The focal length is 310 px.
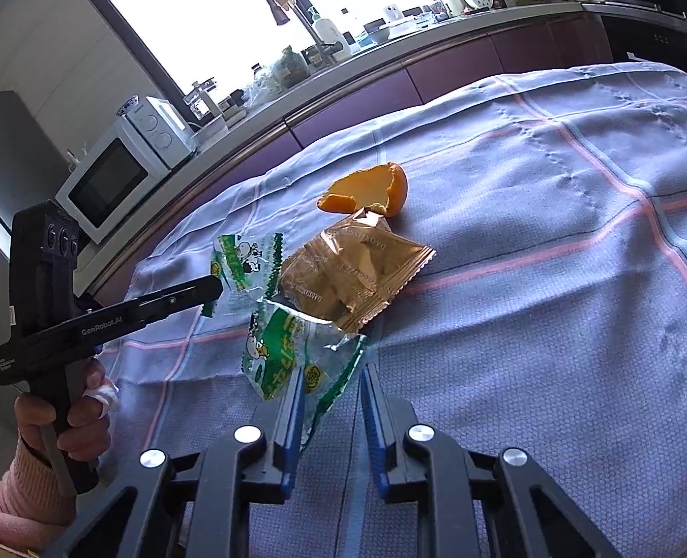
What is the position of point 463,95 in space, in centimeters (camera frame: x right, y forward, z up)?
(13.7, 29.2, 21.0)

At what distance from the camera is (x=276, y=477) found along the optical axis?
62 millimetres

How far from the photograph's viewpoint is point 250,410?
0.15m

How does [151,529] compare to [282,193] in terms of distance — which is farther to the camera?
[282,193]

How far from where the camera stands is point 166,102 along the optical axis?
0.87 meters

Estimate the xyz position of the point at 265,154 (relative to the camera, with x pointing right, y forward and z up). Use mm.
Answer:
(-176, 667, 291)

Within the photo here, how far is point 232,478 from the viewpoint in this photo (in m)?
0.06

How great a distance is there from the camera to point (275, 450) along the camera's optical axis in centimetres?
7.1

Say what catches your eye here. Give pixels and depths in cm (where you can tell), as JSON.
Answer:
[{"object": "microwave", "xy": [109, 181], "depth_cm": 71.8}, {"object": "pink sleeve", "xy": [32, 490]}, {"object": "peel", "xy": [367, 189], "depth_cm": 21.9}, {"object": "brown wrapper", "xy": [348, 273], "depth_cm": 15.5}]

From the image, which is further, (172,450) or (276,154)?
(276,154)

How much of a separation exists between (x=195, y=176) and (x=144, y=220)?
169 mm

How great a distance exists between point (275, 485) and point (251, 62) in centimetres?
138.8

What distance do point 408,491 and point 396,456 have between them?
0.01m

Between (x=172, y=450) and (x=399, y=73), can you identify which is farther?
(x=399, y=73)

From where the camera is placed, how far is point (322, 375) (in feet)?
0.39

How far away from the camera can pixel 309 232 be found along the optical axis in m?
0.26

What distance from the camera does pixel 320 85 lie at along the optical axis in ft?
2.04

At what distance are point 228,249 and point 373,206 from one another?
105mm
